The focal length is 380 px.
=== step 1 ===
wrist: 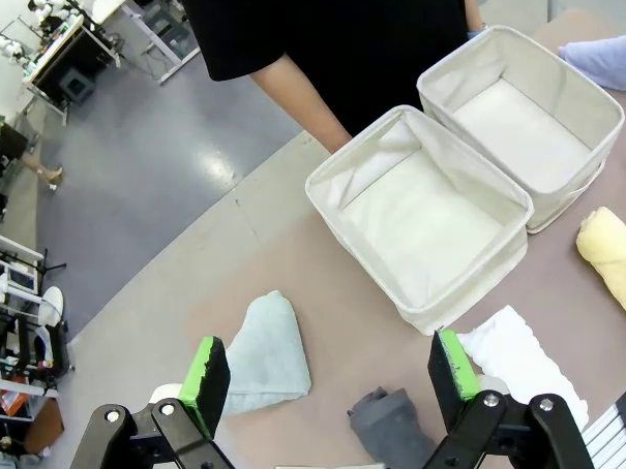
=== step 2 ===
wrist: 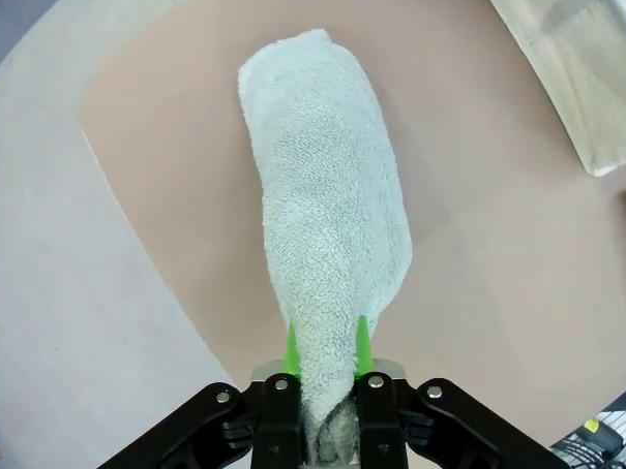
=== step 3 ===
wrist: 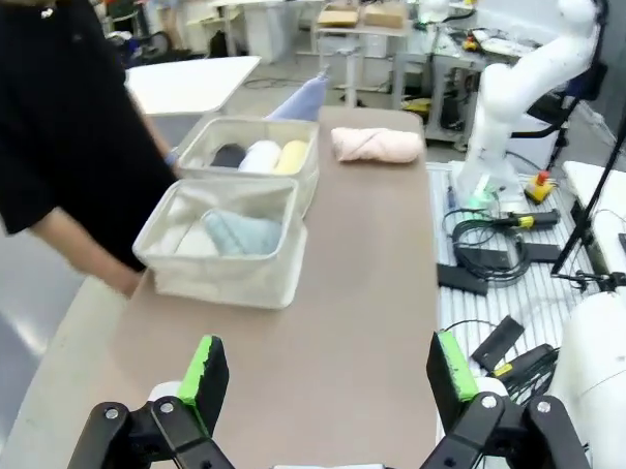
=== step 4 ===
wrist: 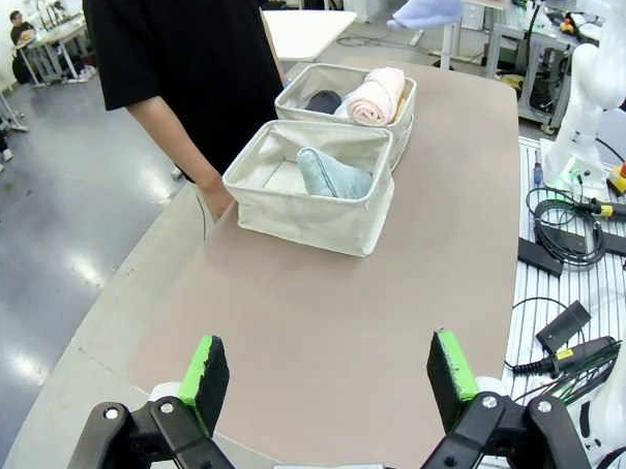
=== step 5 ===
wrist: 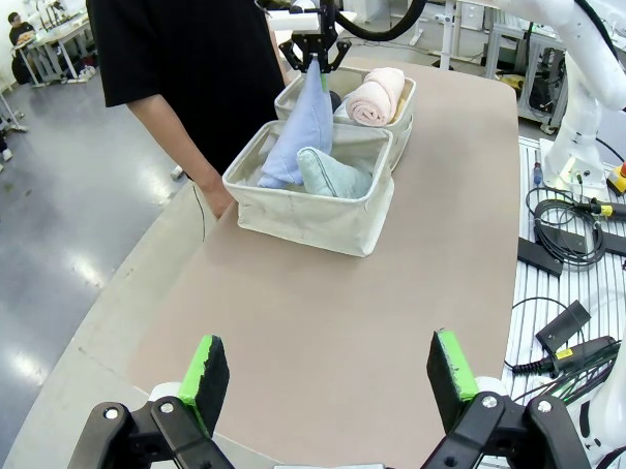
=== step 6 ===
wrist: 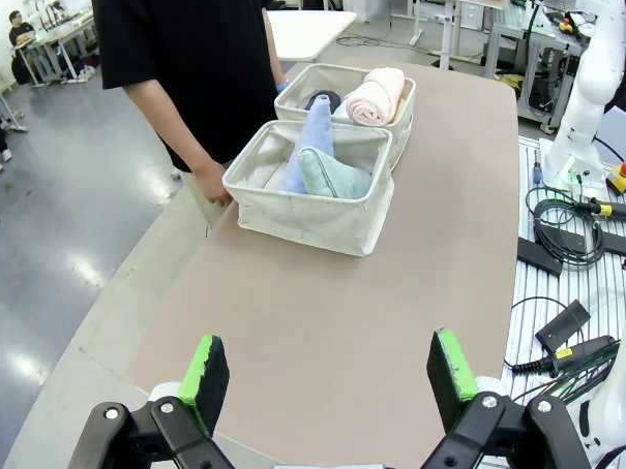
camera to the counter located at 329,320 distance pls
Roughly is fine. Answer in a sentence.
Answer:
In this image, the depth of the counter located at 329,320 is roughly 61 cm.
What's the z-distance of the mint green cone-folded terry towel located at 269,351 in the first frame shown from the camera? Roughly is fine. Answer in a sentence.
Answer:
By my estimate, the mint green cone-folded terry towel located at 269,351 in the first frame shown is 53 cm from the camera.
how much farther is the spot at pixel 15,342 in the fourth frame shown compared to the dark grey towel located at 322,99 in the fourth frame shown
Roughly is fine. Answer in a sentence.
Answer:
The range offset of the spot at pixel 15,342 in the fourth frame shown beyond the dark grey towel located at 322,99 in the fourth frame shown is 76 cm.
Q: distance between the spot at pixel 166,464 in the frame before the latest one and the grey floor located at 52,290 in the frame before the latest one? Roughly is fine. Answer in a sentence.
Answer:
The direct distance between the spot at pixel 166,464 in the frame before the latest one and the grey floor located at 52,290 in the frame before the latest one works out to 133 cm.
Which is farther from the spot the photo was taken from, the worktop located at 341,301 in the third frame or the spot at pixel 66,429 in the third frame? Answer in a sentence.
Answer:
Of the worktop located at 341,301 in the third frame and the spot at pixel 66,429 in the third frame, the one with the larger depth is the spot at pixel 66,429 in the third frame.
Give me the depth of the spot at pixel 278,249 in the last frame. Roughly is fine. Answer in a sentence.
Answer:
Seen from the camera, the spot at pixel 278,249 in the last frame lies at a depth of 71 cm.
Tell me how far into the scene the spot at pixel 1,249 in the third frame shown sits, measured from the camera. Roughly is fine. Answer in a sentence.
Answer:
The spot at pixel 1,249 in the third frame shown has a depth from the camera of 213 cm.
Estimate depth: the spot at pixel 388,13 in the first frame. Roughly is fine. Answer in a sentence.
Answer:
Seen from the camera, the spot at pixel 388,13 in the first frame lies at a depth of 51 cm.
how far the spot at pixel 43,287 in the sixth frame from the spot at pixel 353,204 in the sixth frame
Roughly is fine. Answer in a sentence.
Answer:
The straight-line distance between the spot at pixel 43,287 in the sixth frame and the spot at pixel 353,204 in the sixth frame is 221 cm.
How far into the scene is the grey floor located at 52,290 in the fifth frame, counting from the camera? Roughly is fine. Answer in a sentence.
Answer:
The camera is separated from the grey floor located at 52,290 in the fifth frame by 187 cm.
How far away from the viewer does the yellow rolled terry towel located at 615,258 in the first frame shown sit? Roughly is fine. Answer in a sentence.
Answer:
Measured from the camera, the yellow rolled terry towel located at 615,258 in the first frame shown is 39 cm away.
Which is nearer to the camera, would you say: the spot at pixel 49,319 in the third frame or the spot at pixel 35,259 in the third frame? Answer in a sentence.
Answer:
Out of the spot at pixel 49,319 in the third frame and the spot at pixel 35,259 in the third frame, closest to the camera is the spot at pixel 49,319 in the third frame.
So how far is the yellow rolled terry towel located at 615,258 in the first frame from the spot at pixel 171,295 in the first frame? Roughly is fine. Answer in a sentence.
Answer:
As the crow flies, the yellow rolled terry towel located at 615,258 in the first frame to the spot at pixel 171,295 in the first frame is 200 cm.
